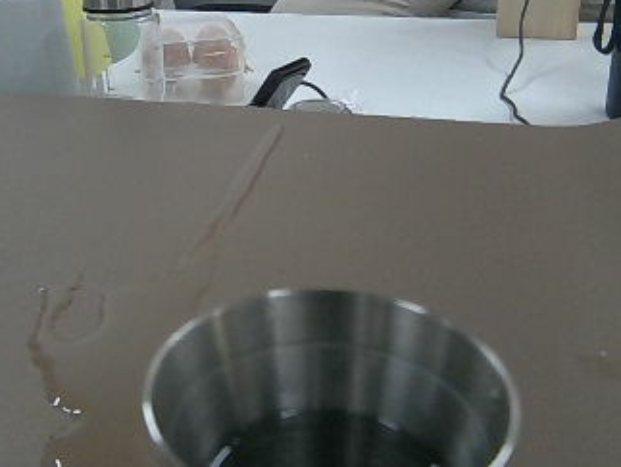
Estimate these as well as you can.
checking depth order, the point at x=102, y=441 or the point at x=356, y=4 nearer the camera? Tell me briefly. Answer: The point at x=102, y=441, I think.
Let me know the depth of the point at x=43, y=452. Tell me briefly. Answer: Its depth is about 277 millimeters.
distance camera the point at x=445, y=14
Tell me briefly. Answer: Somewhere near 1406 millimeters.
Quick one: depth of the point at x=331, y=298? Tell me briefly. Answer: The depth is 136 millimeters.
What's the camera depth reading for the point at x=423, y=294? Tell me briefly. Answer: About 362 millimeters.
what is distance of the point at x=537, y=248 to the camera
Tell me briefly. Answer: 395 millimeters or so.
